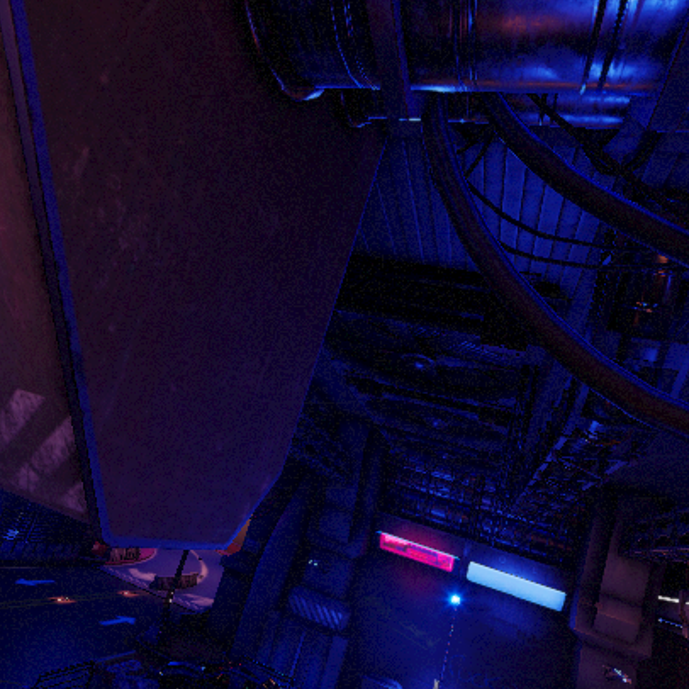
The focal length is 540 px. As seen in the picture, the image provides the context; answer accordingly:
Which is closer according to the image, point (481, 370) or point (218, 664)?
point (481, 370)

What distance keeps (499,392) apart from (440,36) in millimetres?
10963

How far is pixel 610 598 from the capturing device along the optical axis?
81.5 ft

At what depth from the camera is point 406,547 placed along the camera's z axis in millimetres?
30190

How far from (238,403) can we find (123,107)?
2402 millimetres

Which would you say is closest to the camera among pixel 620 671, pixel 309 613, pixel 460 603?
pixel 620 671

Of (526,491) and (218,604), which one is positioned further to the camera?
(218,604)

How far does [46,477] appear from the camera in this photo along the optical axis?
3089 millimetres

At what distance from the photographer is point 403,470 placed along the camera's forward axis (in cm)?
2872

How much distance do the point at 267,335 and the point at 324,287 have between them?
1.29 meters

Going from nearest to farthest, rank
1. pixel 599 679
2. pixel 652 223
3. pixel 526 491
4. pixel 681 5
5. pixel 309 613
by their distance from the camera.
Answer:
pixel 681 5 → pixel 652 223 → pixel 526 491 → pixel 599 679 → pixel 309 613

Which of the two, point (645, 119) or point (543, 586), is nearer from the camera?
point (645, 119)

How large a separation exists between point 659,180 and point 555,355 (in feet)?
15.7

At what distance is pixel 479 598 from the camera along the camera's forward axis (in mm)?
29261

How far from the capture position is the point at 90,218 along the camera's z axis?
242cm

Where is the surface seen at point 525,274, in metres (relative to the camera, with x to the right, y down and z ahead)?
(3.09, -1.25, 9.60)

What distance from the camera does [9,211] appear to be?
92.5 inches

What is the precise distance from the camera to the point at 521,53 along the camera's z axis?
9.98 ft

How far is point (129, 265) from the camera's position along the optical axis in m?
2.74

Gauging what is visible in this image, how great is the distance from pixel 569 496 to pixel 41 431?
13.7 metres

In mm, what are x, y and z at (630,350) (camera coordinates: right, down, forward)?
(3490, 50, 6992)

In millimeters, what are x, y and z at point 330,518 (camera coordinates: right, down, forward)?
(-858, 8804, 28281)

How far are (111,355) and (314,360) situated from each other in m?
3.13
